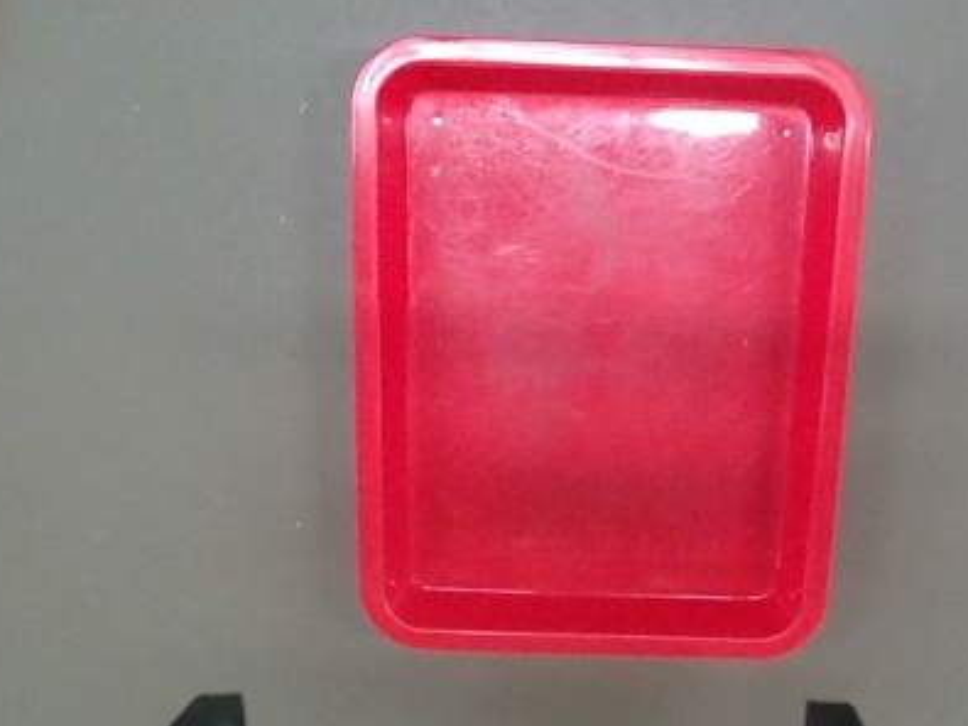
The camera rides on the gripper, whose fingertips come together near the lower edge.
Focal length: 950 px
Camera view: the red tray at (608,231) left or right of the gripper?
right
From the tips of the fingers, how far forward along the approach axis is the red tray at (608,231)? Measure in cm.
36.8
